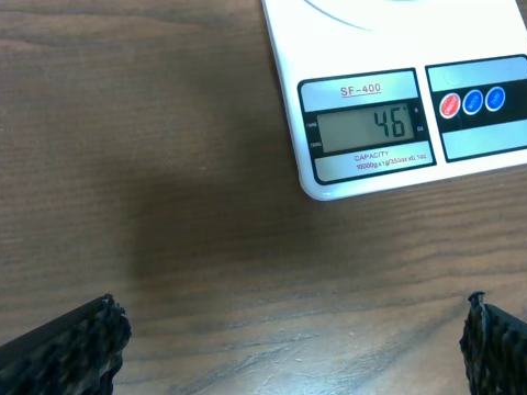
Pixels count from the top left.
The in-plane displacement between the gripper axis and the red button at <450, 105> amounts to 8.5 centimeters to the right and 3.1 centimeters up.
The in-plane displacement between the gripper axis and the white scale at <411, 81> amounts to 6.2 centimeters to the right and 4.4 centimeters up.
The in-plane displacement between the gripper axis and the display at <369, 126> amounts to 3.8 centimeters to the right and 2.3 centimeters up.
For the fingertips to be even with the red button at <450, 105>, the arm must advance 12.9 centimeters.
Looking down the gripper's axis, the fingertips are behind the display at <369, 126> by 11.5 centimeters.
